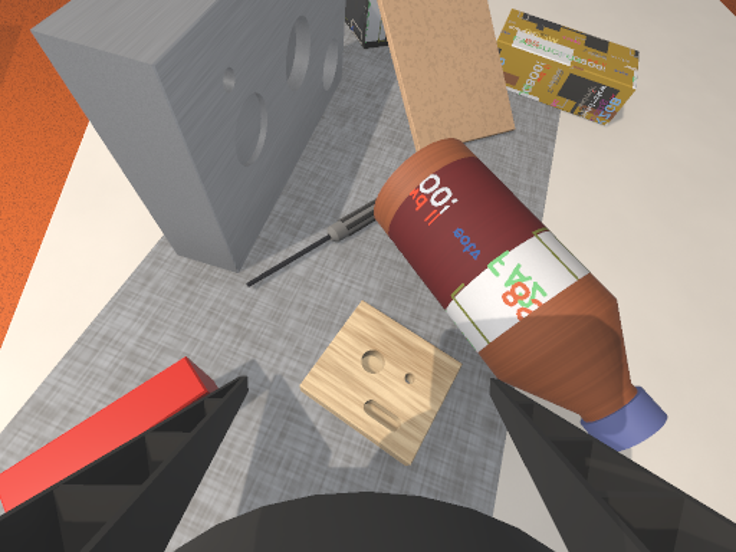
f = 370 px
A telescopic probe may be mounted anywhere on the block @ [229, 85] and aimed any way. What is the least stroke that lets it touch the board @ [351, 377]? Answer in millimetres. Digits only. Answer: 69
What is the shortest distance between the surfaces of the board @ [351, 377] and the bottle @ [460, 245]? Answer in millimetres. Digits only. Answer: 9
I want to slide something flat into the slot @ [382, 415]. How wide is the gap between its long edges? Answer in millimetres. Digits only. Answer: 7
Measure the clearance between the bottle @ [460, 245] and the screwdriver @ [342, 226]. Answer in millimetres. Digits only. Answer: 7
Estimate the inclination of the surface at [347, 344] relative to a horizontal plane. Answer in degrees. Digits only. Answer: 0
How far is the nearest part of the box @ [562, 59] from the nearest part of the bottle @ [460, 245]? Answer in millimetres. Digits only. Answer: 146
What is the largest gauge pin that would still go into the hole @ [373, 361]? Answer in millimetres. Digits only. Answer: 12
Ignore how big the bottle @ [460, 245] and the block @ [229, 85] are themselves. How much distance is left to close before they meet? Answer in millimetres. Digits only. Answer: 63
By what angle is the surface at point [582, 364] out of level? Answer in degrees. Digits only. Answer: 44
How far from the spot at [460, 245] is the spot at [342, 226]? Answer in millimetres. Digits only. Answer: 79
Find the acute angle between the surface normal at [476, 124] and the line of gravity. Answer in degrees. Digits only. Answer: 33
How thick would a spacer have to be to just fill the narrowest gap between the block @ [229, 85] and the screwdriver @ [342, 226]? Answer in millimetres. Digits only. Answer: 11
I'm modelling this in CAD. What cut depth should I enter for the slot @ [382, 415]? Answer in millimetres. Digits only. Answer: 10
